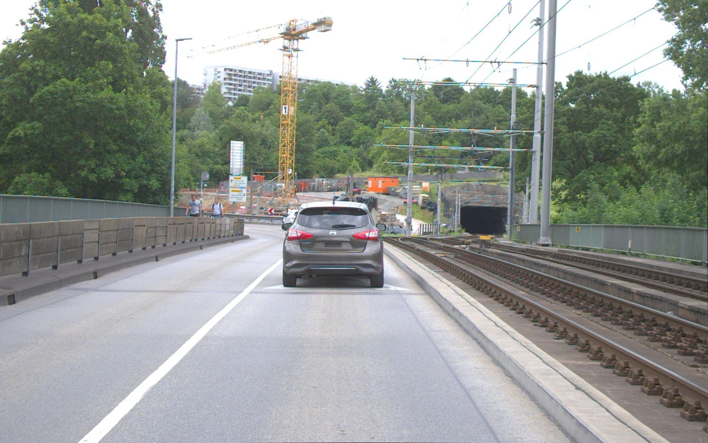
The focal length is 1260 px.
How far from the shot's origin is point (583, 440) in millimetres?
7936

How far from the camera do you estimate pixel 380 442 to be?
8.05 metres

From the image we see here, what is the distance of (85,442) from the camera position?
25.5 ft

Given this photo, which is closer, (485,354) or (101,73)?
(485,354)

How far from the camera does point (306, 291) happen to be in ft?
68.3

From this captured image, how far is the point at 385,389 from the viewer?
10.1 metres

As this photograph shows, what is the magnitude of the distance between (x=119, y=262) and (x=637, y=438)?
18.7 m

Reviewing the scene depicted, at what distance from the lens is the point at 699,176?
78.5m

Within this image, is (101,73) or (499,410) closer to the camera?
(499,410)

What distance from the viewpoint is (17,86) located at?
54709 mm

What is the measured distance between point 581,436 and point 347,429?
1518 millimetres

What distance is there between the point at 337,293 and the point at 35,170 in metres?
40.4

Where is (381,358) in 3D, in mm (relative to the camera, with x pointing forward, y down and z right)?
(12039, 1337, 284)

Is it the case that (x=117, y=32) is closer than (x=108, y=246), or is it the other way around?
(x=108, y=246)

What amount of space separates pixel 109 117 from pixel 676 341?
43.3 m

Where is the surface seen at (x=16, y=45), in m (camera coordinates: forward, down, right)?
(54.05, -7.26, -14.36)

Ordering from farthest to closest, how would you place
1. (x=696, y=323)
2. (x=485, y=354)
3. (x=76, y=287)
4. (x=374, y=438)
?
(x=76, y=287)
(x=696, y=323)
(x=485, y=354)
(x=374, y=438)

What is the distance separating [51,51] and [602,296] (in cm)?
4004

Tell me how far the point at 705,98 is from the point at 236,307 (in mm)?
65080

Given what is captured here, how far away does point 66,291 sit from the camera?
65.0 ft

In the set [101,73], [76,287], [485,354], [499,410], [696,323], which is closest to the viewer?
[499,410]

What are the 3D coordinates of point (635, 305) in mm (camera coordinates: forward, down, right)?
(18333, 1273, 4113)

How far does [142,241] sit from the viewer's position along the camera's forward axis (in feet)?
97.1
